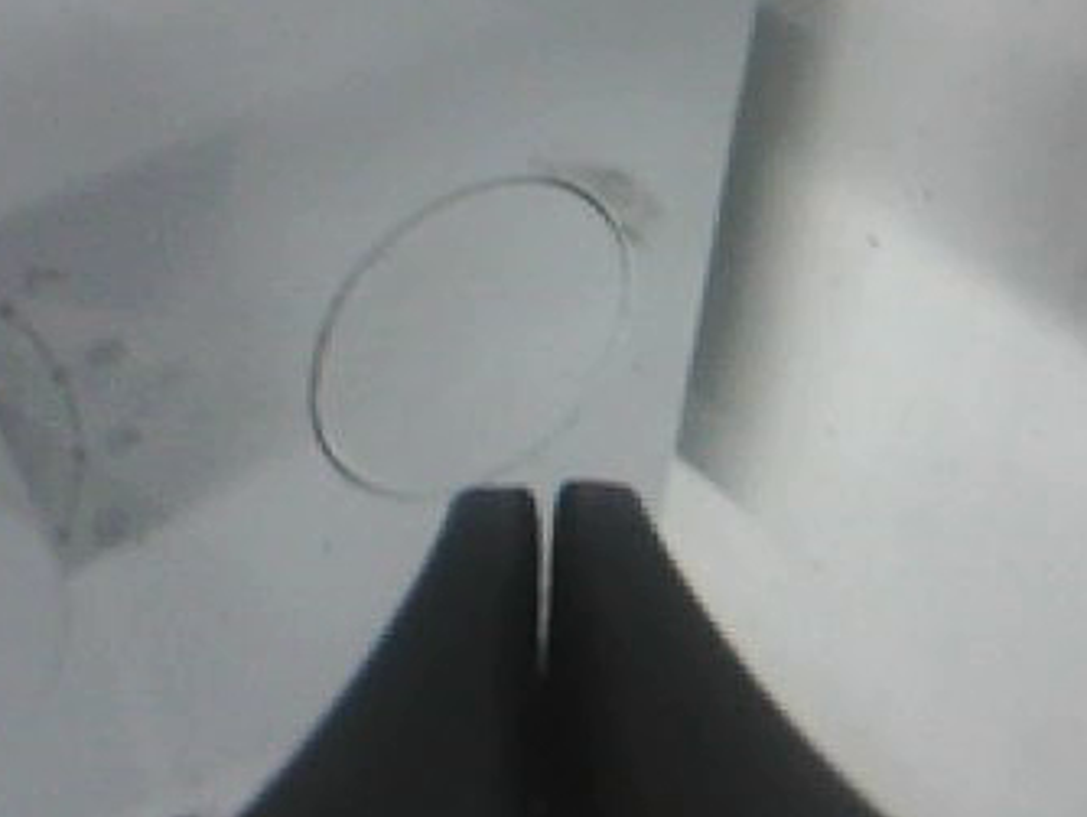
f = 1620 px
Q: To grasp the round button at (470, 333), what opening width is needed in millimeters? Digits only.
A: 35
Q: Find the depth of the round button at (470, 333). (in millimeters) Digits only.
A: 155
